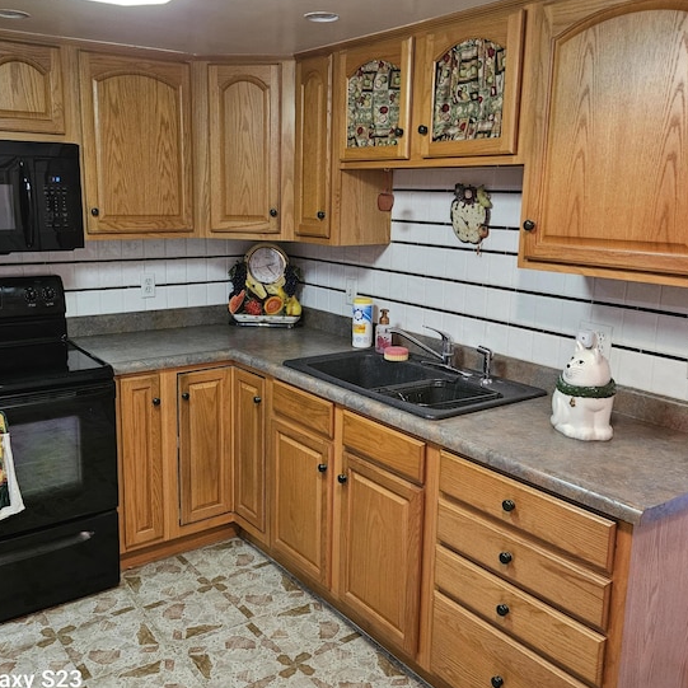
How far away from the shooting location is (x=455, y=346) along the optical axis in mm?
2794

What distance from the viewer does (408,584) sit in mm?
2258

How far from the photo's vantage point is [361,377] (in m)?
2.95

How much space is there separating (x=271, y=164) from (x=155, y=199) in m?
0.51

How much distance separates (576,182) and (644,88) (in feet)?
0.93

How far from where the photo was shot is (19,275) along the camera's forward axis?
3.00m

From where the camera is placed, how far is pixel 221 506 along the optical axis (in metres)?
3.13

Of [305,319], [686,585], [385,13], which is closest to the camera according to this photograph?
[686,585]

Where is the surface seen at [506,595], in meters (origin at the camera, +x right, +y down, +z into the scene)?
(0.43, 0.66, 1.93)

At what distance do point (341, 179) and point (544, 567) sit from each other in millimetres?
1696

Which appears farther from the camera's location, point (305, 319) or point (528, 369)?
point (305, 319)

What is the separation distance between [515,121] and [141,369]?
5.29 feet

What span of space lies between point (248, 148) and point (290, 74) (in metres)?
0.35

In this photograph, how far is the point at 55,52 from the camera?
2714 millimetres

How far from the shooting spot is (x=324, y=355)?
9.55ft

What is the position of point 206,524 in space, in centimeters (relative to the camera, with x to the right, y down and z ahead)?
(-59, 77, 310)

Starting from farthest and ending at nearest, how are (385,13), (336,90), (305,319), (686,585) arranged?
(305,319), (336,90), (385,13), (686,585)

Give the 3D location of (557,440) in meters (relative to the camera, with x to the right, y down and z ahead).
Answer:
(0.58, 0.26, 2.00)

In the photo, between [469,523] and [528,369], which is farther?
[528,369]

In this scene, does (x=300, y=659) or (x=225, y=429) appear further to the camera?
(x=225, y=429)

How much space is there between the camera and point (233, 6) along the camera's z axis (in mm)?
2245

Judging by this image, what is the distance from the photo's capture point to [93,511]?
8.94ft

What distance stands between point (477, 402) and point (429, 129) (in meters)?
0.92
